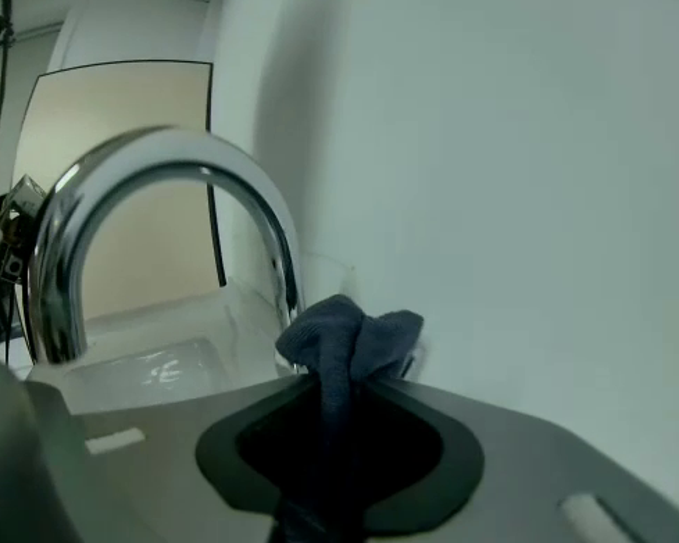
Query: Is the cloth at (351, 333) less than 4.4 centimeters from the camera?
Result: No.
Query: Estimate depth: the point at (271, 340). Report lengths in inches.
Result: 13.3 inches.
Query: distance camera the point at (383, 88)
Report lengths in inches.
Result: 5.2 inches.
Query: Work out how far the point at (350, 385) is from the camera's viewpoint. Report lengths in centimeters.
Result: 9.0 centimeters.
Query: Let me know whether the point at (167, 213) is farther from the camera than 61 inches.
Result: No.
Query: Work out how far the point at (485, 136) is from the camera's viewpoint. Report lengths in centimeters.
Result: 9.0 centimeters.
